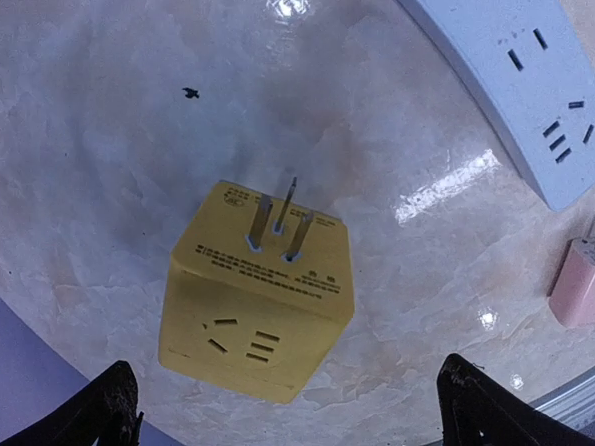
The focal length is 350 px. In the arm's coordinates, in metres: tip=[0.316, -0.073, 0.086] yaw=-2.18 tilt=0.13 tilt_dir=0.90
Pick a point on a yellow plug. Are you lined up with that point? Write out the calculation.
Yellow plug: at (259, 301)
Spot straight below the gripper: (292, 342)
Gap right in the picture ≈ -0.009 m
Gap up in the picture ≈ 0.018 m
Picture right, in the arm's axes = (cos(yaw), sin(yaw)) = (cos(-2.18), sin(-2.18)) = (-0.572, -0.820)
Picture up, in the arm's axes = (-sin(yaw), cos(yaw)) = (0.820, -0.572)
Move = gap right * picture right + gap up * picture up = -0.009 * (-0.572, -0.820) + 0.018 * (0.820, -0.572) = (0.020, -0.003) m
Goal = tip + move = (0.316, -0.073) + (0.020, -0.003) = (0.336, -0.076) m
Distance to move = sqrt(0.020^2 + (-0.003)^2) = 0.02022 m
Lined up (within 0.02 m)? 0.02022 >= 0.02, so no
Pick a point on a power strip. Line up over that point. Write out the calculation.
Power strip: at (495, 20)
Spot straight below the gripper: (292, 342)
Gap right in the picture ≈ 0.062 m
Gap up in the picture ≈ 0.100 m
Picture right, in the arm's axes = (cos(yaw), sin(yaw)) = (cos(-2.18), sin(-2.18)) = (-0.572, -0.820)
Picture up, in the arm's axes = (-sin(yaw), cos(yaw)) = (0.820, -0.572)
Move = gap right * picture right + gap up * picture up = 0.062 * (-0.572, -0.820) + 0.100 * (0.820, -0.572) = (0.047, -0.108) m
Goal = tip + move = (0.316, -0.073) + (0.047, -0.108) = (0.363, -0.181) m
Distance to move = sqrt(0.047^2 + (-0.108)^2) = 0.118 m
Lined up before moving (within 0.02 m)? 0.118 >= 0.02, so no
